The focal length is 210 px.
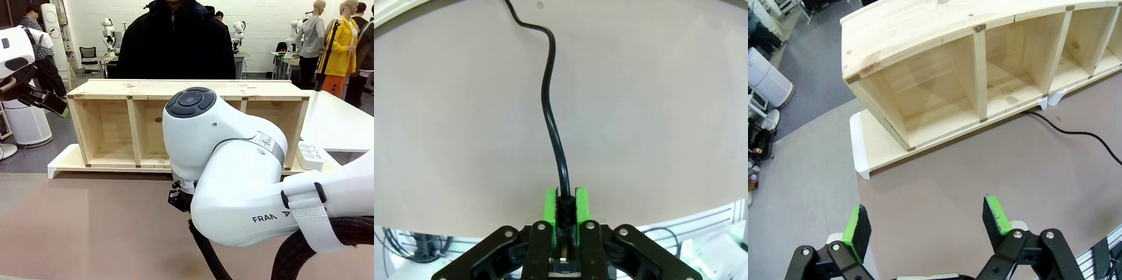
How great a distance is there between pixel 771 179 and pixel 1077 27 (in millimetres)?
2706

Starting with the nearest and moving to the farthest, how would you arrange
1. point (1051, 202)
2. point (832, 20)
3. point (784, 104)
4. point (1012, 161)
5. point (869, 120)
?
1. point (1051, 202)
2. point (1012, 161)
3. point (869, 120)
4. point (784, 104)
5. point (832, 20)

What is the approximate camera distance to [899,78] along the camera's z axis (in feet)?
1.78

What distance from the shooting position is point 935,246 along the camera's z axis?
1.540ft

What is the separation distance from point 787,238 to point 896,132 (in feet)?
6.30

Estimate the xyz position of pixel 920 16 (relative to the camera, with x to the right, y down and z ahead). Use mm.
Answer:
(-22, -199, 292)

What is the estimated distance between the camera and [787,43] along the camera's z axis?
10.156ft

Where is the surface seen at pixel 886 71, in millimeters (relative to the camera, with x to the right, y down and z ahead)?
(-122, -183, 510)

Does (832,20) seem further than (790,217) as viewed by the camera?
Yes

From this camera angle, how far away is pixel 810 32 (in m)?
2.94

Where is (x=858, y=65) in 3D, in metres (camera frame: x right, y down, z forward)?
(-0.108, -0.110, 0.274)

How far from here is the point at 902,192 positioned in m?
0.54

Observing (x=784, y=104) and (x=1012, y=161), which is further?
(x=784, y=104)

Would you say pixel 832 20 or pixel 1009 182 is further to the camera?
pixel 832 20

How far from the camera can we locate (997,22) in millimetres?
268

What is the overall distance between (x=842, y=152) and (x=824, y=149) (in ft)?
0.78

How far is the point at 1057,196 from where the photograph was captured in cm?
44.9

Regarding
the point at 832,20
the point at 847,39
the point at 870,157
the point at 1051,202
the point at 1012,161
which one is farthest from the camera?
the point at 832,20

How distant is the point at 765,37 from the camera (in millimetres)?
2796

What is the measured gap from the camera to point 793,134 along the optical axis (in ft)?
6.47

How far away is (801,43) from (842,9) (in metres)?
0.94

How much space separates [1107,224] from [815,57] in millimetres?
3305

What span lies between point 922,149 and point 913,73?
20.6cm
